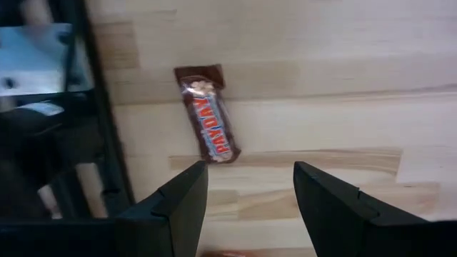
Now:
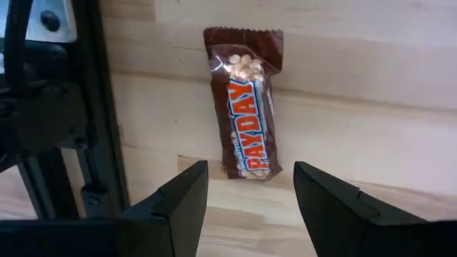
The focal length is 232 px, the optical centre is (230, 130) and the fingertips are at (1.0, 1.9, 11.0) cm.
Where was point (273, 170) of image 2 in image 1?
[235, 152]
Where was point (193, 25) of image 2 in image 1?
[165, 67]
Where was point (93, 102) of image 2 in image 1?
[105, 126]
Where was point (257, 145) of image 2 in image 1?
[219, 136]
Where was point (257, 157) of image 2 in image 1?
[221, 144]
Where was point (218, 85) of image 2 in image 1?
[187, 101]
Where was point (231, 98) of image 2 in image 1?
[197, 108]
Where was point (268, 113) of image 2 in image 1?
[222, 113]
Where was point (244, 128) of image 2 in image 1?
[208, 126]
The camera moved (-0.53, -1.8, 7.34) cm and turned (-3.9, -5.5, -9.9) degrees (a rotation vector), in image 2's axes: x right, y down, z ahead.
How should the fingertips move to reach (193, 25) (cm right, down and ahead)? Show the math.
Match in image 1: (165, 67)
Lens distortion: small
Without the rotation = (165, 67) rotated by (3.9, 5.5, 9.9) degrees = (200, 43)
Parallax in y = 43 − 25 = 18 px
Pixels from centre = 43 − 130 = -87 px
Depth = (focal length × move down − pixels from centre × move ahead) / parallax = (232 × (-1.8) − (-87) × 7.34) / 18 = (-417.6 − (-638.58)) / 18 = 220.98 / 18 = 12.3 cm
Right of the camera = (x − centre x) × depth / focal length = (193 − 230) × 12.3 / 232 = -2.0 cm
Down from the camera = (y − centre y) × depth / focal length = (25 − 130) × 12.3 / 232 = -5.6 cm
Offset = (right, down, depth) − fingertips = (-2.0, -5.6, 12.3) − (1.0, 1.9, 11.0) = (-3.0, -7.5, 1.3) cm
Between the fingers? no
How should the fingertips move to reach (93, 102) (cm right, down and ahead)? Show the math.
Match in image 1: (105, 126)
Lens distortion: small
Without the rotation = (105, 126) rotated by (3.9, 5.5, 9.9) degrees = (135, 92)
Parallax in x = 135 − 93 = 42 px
Pixels from centre = 135 − 230 = -95 px
Depth = (focal length × move right − pixels from centre × move ahead) / parallax = (232 × (-0.53) − (-95) × 7.34) / 42 = (-122.96 − (-697.3)) / 42 = 574.34 / 42 = 13.7 cm
Right of the camera = (x − centre x) × depth / focal length = (93 − 230) × 13.7 / 232 = -8.1 cm
Down from the camera = (y − centre y) × depth / focal length = (102 − 130) × 13.7 / 232 = -1.7 cm
Offset = (right, down, depth) − fingertips = (-8.1, -1.7, 13.7) − (1.0, 1.9, 11.0) = (-9.1, -3.6, 2.7) cm
Between the fingers? no
